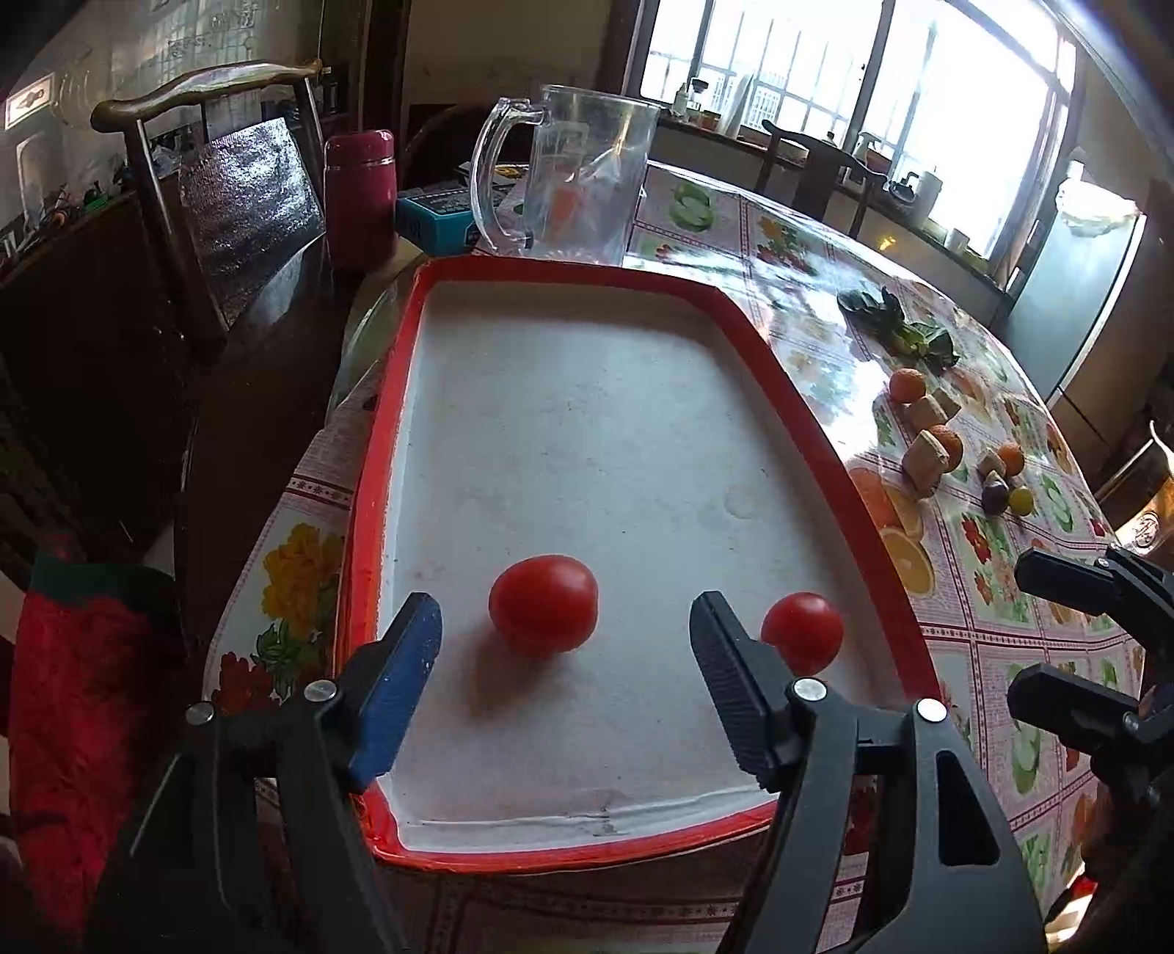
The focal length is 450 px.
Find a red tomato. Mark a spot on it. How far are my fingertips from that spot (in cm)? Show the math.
Where the fingertips would meet: pixel (563, 599), depth ≈ 13.1 cm
Red tomato: pixel (544, 604), depth ≈ 13.2 cm
Forward = object depth − fingertip depth = 13.2 − 13.1 = 0.1 cm
Right of the fingertips ≈ -0.6 cm
Down from the fingertips ≈ 0.2 cm
Straight-line distance = √(forward² + right² + down²) = √(0.1² + (-0.6)² + 0.2²) = 0.6 cm
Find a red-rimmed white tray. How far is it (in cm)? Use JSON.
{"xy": [613, 419], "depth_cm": 22.5}
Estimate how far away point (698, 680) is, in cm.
14.6
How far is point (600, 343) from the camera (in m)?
0.266
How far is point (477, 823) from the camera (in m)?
0.106
